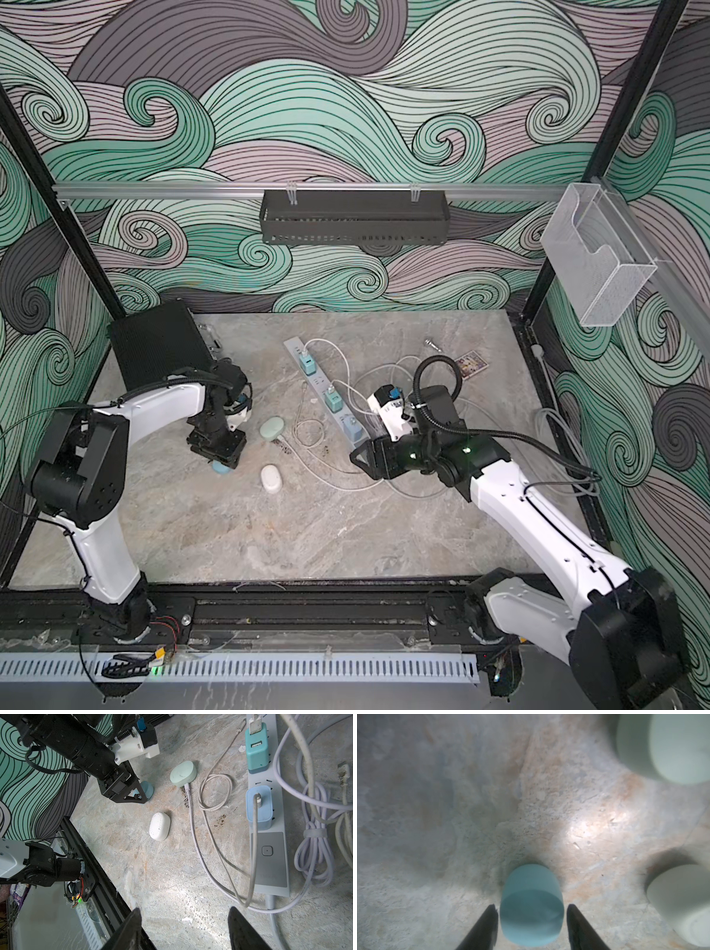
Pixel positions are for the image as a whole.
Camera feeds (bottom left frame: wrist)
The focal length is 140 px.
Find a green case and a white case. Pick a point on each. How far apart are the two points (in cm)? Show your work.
Green case: pixel (183, 773), depth ≈ 29.8 cm
White case: pixel (159, 826), depth ≈ 29.7 cm
Gap across the image ≈ 11.5 cm
Depth gap = 29.8 − 29.7 = 0.1 cm
Straight-line distance = √(gap across the image² + depth gap²) = √(11.5² + 0.1²) = 11.5 cm
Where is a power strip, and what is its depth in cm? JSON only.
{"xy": [269, 862], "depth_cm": 18.4}
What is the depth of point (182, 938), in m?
0.250
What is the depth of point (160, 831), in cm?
29.7
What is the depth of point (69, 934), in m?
0.408
